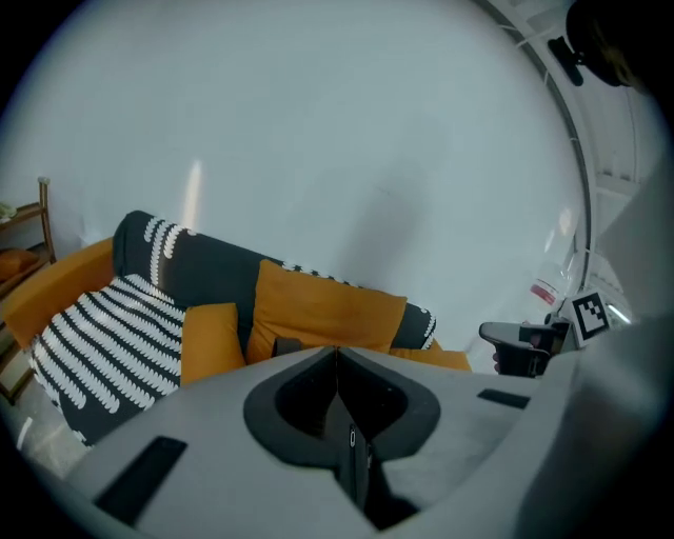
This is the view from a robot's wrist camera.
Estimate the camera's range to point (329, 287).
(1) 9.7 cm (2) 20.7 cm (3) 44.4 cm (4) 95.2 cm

(3) 44.4 cm

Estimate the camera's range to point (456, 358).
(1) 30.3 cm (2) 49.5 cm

(2) 49.5 cm

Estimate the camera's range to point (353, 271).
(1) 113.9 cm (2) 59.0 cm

(2) 59.0 cm

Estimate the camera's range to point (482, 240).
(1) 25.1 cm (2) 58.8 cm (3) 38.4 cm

(2) 58.8 cm

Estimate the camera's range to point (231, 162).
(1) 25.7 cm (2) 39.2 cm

(2) 39.2 cm

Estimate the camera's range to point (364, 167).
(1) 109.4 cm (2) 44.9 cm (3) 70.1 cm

(2) 44.9 cm

